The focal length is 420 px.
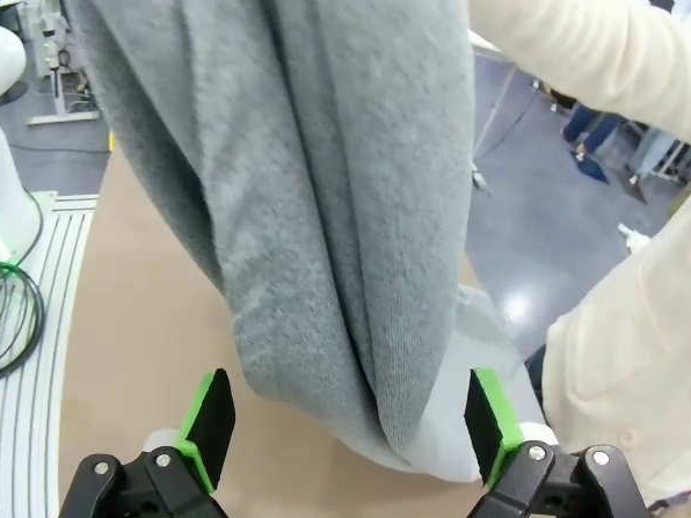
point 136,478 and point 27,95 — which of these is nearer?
point 136,478

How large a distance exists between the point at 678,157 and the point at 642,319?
4078mm

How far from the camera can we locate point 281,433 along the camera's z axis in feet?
1.40

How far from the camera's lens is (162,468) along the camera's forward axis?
0.280 feet

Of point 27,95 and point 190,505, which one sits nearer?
point 190,505

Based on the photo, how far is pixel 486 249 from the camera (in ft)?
6.64

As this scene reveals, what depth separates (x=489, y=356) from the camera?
542 mm

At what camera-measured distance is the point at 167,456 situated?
90 mm

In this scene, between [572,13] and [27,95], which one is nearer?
[572,13]

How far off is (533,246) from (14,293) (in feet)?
7.33

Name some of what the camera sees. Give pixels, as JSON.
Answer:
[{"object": "pants", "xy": [321, 181]}]

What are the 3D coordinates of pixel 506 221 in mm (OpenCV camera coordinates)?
(887, -207, 2206)

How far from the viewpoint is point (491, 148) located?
8.872ft

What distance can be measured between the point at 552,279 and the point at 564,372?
5.406ft

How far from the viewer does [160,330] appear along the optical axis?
0.47 metres

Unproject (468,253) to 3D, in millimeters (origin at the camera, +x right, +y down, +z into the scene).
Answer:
(598, -29, 1980)

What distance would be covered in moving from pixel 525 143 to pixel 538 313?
162.9 centimetres

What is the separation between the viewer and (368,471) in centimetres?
41.8
